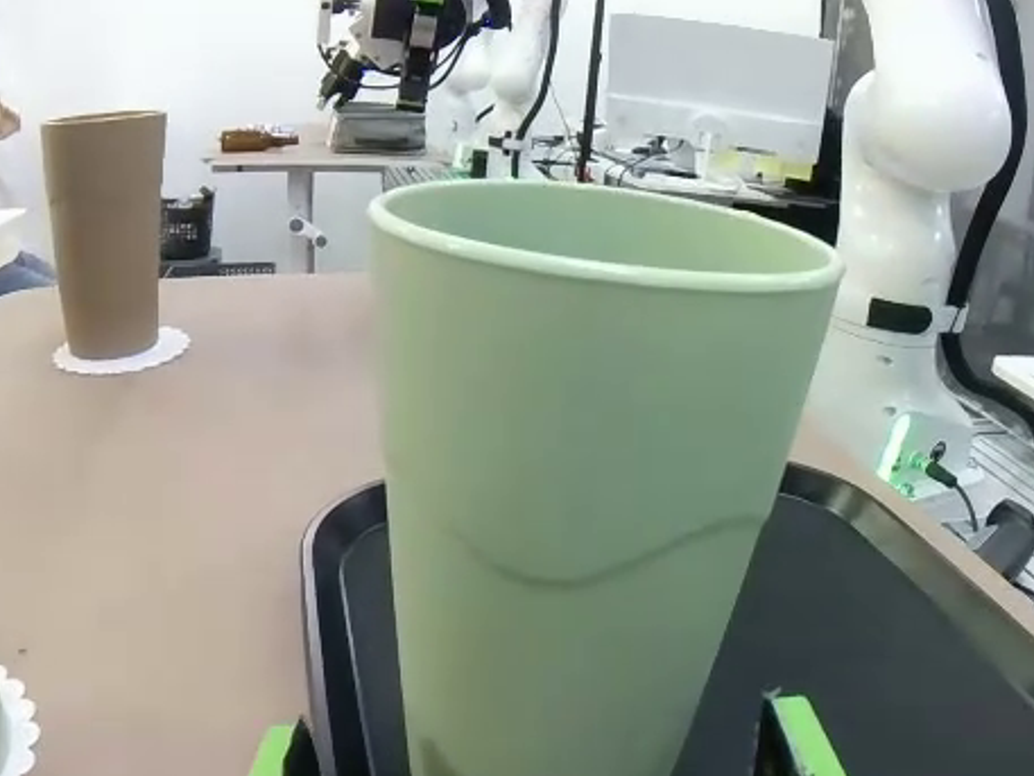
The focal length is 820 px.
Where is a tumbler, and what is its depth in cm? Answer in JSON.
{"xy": [598, 548], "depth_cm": 12.9}
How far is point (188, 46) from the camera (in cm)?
247.3
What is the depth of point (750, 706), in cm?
25.8
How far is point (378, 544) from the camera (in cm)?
31.5
